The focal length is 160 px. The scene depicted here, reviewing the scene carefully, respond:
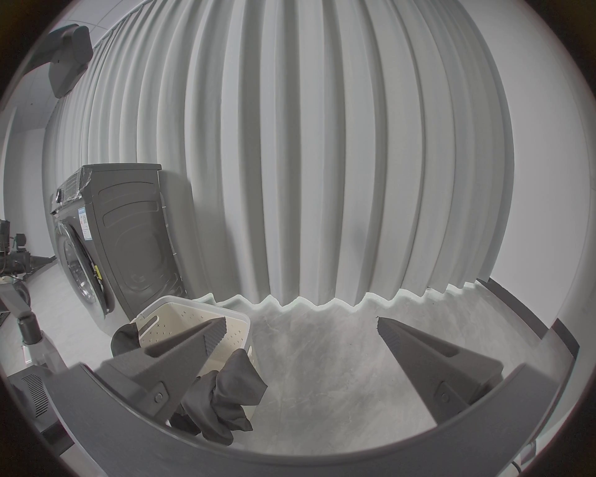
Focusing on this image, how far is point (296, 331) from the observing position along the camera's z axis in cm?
75.1

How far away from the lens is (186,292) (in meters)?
0.808

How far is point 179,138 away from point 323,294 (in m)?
1.173

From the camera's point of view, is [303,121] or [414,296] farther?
[414,296]

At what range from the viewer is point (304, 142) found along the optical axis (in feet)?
2.194

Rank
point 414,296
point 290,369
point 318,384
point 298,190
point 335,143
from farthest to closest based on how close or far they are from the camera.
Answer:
1. point 414,296
2. point 298,190
3. point 335,143
4. point 290,369
5. point 318,384

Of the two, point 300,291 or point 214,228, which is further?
point 300,291

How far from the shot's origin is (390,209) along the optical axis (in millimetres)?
750

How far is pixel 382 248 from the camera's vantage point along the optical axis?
83.1cm

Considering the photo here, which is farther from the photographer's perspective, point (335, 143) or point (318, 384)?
point (335, 143)

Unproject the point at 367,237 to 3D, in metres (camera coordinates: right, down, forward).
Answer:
(0.333, -0.006, 0.736)

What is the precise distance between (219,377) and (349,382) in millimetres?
512

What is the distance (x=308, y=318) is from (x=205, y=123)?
1140 millimetres

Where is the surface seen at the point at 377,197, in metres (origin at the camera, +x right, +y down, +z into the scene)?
(0.369, -0.190, 0.697)

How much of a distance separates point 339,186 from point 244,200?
17.36 inches

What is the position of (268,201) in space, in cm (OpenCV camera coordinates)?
(-13.8, -17.4, 74.3)

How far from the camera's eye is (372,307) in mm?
875

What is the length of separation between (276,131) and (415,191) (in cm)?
69.0

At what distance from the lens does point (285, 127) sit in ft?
2.005

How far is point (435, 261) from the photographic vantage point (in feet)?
2.529

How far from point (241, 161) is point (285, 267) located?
0.550 meters

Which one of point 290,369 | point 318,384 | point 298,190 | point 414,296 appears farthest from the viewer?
point 414,296

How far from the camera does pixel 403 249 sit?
76.6 cm
